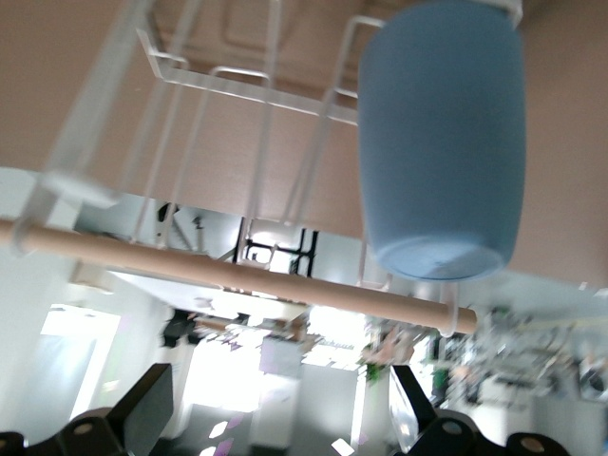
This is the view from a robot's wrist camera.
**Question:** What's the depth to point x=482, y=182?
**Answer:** roughly 15.4 cm

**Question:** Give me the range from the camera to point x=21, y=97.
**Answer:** roughly 36.5 cm

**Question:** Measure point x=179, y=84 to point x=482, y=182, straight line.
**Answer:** roughly 25.6 cm

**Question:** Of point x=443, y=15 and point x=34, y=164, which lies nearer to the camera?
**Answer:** point x=443, y=15

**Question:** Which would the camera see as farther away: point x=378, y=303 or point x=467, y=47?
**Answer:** point x=378, y=303

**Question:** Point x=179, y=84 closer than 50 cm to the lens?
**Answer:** yes

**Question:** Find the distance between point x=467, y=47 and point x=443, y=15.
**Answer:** roughly 2.2 cm

